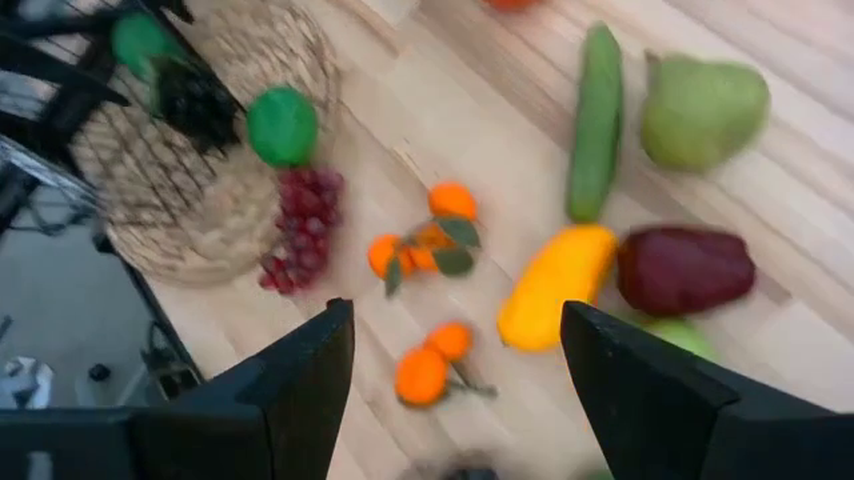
Moving the pear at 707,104 over to the yellow squash requires a horizontal shift in the frame to the left.
Sliding the dark red fruit at 686,267 over to the pear would move it in the image in this vertical direction: up.
For the cucumber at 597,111 versus the dark red fruit at 686,267 in the camera frame, the vertical direction is up.
